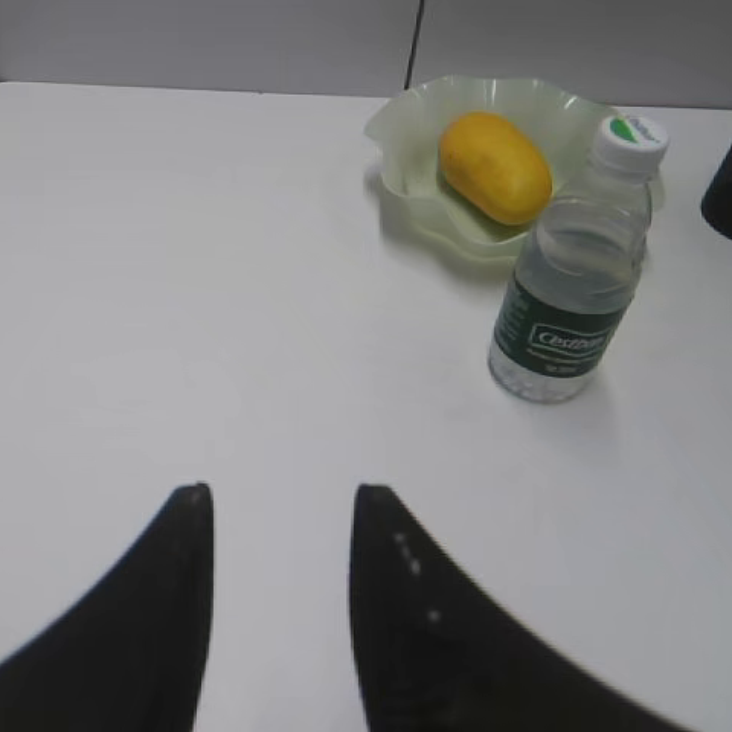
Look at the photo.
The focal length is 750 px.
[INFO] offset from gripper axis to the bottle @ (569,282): 15.2 cm to the right and 3.5 cm down
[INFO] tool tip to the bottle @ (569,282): 31.4 cm
